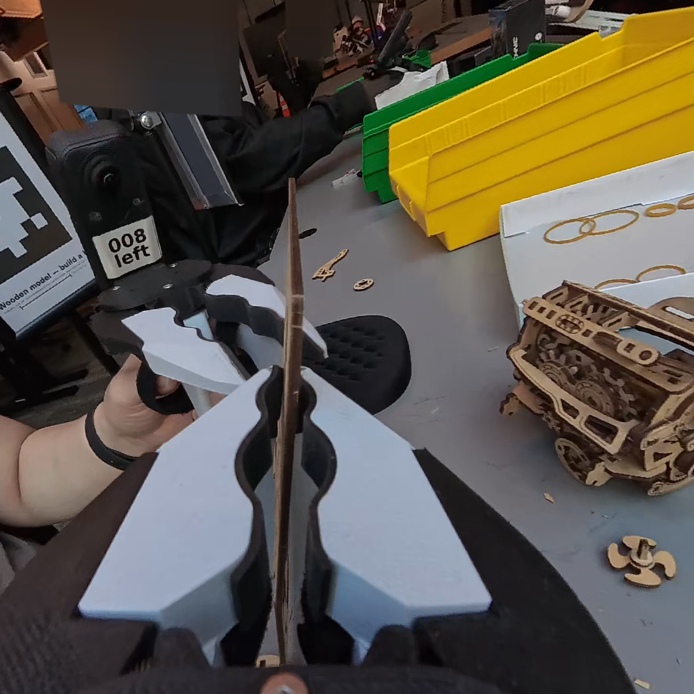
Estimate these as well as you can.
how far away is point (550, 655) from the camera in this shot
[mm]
It's about 57 mm away.
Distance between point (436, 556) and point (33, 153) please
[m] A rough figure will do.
I'd say 0.85 m.
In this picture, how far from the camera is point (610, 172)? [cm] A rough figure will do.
Roughly 47 cm.
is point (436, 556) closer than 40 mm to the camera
no
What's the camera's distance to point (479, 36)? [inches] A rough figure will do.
The depth is 64 in.
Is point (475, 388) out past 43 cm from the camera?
no
